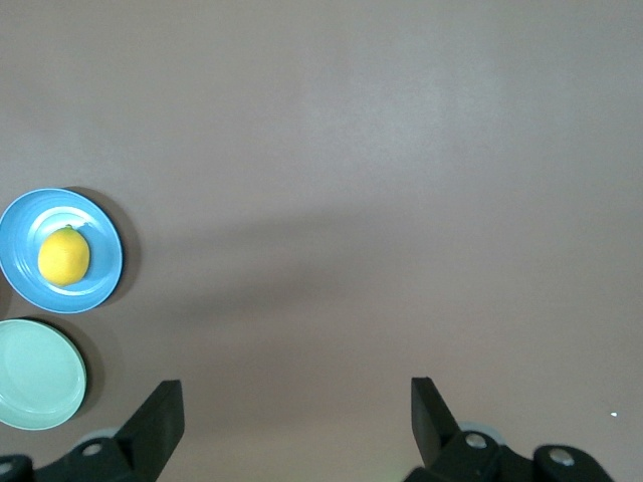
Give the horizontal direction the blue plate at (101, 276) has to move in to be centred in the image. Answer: Right.
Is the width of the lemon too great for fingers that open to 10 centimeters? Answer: No.
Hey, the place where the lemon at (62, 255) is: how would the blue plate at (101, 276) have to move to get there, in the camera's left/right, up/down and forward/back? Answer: 2.5 centimeters to the left, 3.5 centimeters up and 5.6 centimeters back.
